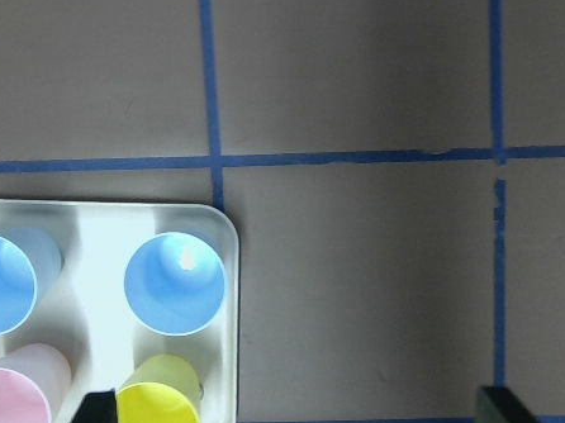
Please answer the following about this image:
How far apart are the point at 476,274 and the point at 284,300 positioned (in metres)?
0.168

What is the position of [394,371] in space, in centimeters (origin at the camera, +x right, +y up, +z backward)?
(9.8, -14.1, -53.0)

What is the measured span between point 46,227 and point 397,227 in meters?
0.302

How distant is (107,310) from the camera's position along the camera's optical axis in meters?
0.509

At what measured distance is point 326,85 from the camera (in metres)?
0.493

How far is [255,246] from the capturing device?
50.9 centimetres

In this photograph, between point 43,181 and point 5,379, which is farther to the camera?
point 43,181

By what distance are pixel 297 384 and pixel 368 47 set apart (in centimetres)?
29.8

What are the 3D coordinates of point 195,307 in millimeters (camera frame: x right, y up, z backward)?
(-69, -76, -464)

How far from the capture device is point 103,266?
19.84 inches

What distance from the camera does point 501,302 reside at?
20.68 inches

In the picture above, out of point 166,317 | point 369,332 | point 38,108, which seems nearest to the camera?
point 166,317

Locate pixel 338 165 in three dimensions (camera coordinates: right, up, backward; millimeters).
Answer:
(48, 40, -503)

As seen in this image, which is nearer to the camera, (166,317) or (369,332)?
(166,317)

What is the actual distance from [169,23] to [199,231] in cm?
17.5

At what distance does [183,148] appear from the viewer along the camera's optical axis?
49.5 cm

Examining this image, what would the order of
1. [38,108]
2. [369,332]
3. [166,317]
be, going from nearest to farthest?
[166,317] → [38,108] → [369,332]

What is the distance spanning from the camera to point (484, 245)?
20.38 inches

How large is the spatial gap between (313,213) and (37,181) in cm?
23.9

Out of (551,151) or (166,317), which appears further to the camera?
(551,151)

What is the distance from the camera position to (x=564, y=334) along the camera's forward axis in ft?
1.744

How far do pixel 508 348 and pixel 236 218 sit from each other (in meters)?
0.264

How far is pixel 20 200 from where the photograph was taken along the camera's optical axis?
48.7 cm
